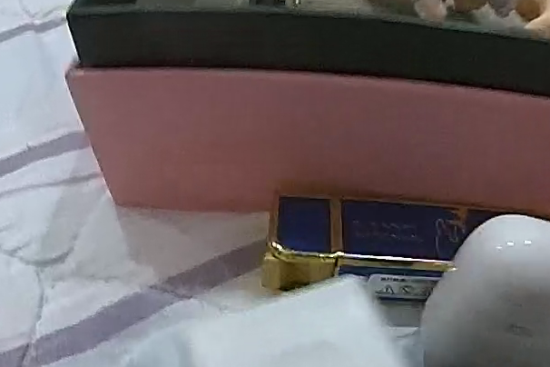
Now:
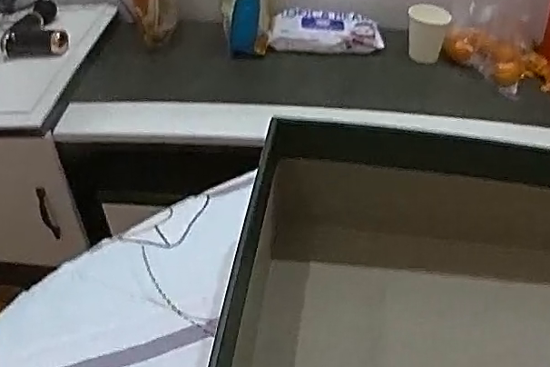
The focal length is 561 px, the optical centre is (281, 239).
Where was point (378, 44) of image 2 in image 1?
out of view
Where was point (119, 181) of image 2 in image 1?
hidden
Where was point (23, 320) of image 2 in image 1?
out of view
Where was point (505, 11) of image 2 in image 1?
out of view
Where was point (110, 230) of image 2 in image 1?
hidden
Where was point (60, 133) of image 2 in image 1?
out of view
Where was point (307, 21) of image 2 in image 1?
out of view
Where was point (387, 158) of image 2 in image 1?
out of view
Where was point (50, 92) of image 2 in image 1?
out of view
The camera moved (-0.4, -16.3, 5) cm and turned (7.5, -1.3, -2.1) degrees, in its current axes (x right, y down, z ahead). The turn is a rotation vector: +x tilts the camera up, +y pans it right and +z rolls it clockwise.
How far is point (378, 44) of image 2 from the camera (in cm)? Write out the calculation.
In image 1: out of view, so can't triangulate
Estimated depth ≈ 93.8 cm
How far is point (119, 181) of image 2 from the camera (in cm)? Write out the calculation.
In image 1: hidden, so can't triangulate
Estimated depth ≈ 88.2 cm
